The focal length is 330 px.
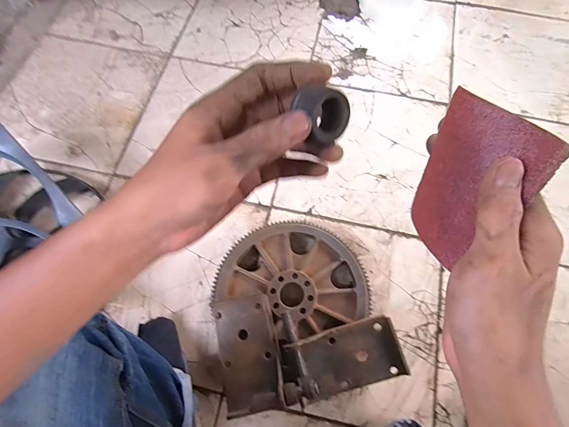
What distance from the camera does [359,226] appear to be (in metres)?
0.770

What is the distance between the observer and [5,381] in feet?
0.683

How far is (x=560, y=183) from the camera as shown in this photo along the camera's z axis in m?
0.804

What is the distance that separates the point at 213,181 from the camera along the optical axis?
0.170 meters

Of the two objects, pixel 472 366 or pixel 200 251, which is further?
pixel 200 251

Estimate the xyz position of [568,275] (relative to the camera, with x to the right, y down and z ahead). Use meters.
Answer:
(0.615, 0.135, 0.717)

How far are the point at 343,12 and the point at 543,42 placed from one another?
1.930 ft

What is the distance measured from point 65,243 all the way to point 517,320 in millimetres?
243

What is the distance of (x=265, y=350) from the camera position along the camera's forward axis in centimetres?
61.2

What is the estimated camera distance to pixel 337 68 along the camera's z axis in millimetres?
960

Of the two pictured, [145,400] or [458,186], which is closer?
[458,186]

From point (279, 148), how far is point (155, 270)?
637mm

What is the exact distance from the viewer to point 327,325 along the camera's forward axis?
0.656 meters

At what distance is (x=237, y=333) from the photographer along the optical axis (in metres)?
0.625

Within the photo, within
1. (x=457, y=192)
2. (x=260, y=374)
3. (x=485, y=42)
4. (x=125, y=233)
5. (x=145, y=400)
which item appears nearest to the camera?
(x=125, y=233)

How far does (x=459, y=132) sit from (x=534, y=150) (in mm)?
40

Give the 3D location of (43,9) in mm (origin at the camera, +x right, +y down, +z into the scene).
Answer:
(-762, -646, 1044)

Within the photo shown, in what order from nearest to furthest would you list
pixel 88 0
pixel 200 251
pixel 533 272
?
pixel 533 272 < pixel 200 251 < pixel 88 0

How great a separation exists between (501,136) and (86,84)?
106.2 cm

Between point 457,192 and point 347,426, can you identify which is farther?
point 347,426

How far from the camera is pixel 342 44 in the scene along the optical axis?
979mm

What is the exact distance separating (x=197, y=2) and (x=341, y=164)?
72.2cm

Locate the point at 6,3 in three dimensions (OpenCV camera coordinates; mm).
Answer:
(-865, -654, 1027)
